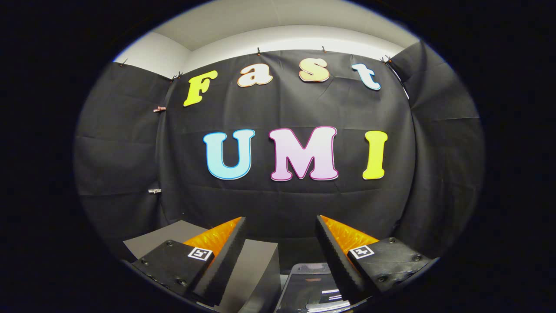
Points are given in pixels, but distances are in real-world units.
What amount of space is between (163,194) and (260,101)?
1023 millimetres

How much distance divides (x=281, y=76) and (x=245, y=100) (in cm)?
28.3

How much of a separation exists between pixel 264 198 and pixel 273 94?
2.219ft

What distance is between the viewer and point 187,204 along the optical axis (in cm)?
80.0

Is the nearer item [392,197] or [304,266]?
[304,266]

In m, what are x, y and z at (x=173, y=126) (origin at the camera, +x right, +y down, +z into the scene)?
(-0.793, -0.301, 0.791)

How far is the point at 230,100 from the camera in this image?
2.475 ft

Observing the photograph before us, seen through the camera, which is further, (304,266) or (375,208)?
(375,208)

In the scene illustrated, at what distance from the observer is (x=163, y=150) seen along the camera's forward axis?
790 mm

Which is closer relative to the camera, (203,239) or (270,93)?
(203,239)

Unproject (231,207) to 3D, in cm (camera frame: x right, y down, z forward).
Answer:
(-29.5, 30.6, 77.0)

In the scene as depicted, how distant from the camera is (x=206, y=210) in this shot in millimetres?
787

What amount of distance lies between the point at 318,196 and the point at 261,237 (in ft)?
1.485

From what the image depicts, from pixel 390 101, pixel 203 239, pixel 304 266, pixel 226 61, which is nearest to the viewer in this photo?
pixel 203 239

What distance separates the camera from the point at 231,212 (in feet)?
2.531

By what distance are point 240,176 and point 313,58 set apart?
1.021 meters

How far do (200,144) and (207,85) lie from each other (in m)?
0.494

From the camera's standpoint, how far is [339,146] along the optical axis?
27.94 inches

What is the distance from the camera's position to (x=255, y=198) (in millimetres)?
756

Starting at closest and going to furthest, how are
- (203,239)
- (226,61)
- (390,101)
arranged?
(203,239) → (390,101) → (226,61)

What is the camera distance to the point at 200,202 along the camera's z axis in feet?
2.587

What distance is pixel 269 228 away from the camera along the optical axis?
29.76 inches

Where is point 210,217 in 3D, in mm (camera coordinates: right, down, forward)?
(-460, 414, 787)
